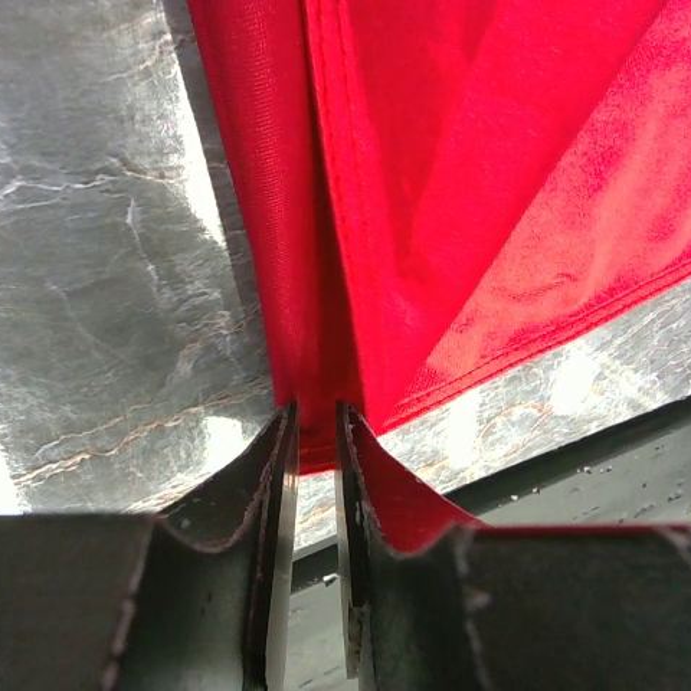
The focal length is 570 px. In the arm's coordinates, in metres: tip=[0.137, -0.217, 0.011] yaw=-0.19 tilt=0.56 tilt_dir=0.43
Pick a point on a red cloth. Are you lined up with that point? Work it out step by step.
Red cloth: at (540, 161)
Where the gripper would land: (310, 413)
Gap right in the picture ≈ 0.066 m
Gap up in the picture ≈ 0.059 m
Picture right, in the arm's axes = (cos(yaw), sin(yaw)) = (cos(-0.19), sin(-0.19)) = (0.982, -0.189)
Picture up, in the arm's axes = (-sin(yaw), cos(yaw)) = (0.189, 0.982)
Move = gap right × picture right + gap up × picture up = 0.066 × (0.982, -0.189) + 0.059 × (0.189, 0.982) = (0.076, 0.045) m
Target = tip + move = (0.137, -0.217) + (0.076, 0.045) = (0.213, -0.172) m
Distance to move = √(0.076² + 0.045²) = 0.088 m
Lined up (within 0.02 m)? 0.088 ≥ 0.02, so no
